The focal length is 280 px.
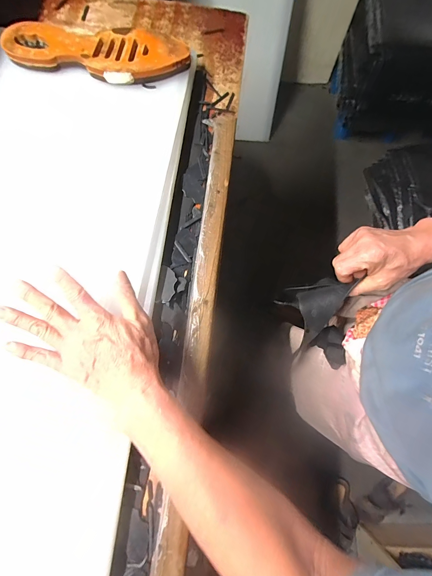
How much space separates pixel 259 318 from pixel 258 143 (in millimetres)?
972

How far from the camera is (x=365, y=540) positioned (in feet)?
3.13

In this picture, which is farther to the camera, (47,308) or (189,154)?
(189,154)

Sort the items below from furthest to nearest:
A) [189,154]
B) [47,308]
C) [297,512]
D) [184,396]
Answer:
[189,154], [184,396], [47,308], [297,512]

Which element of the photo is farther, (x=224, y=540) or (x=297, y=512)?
(x=297, y=512)

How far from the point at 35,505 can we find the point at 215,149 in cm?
70.1

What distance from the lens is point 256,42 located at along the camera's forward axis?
4.517 feet

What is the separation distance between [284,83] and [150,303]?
173.3cm

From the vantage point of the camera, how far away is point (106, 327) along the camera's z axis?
0.935 feet

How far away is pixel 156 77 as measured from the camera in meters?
0.46

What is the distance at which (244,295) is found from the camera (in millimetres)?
1595

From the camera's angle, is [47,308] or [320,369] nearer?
[47,308]

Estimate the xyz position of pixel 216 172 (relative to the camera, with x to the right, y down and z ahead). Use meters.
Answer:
(0.001, -0.187, 0.454)

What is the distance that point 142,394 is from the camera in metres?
0.27

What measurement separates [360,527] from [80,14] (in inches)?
68.12

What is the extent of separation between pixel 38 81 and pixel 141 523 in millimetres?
680

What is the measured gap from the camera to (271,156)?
5.230 feet

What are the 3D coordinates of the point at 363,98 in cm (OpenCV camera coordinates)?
(64.5, -83.0, 122.0)

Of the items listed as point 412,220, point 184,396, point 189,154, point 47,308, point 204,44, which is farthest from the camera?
point 412,220

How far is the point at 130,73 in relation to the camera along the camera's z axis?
17.83 inches

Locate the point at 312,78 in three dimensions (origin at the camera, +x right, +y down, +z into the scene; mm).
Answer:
(538, -1164, 1555)

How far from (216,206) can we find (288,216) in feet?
4.19

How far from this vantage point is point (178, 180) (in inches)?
17.92
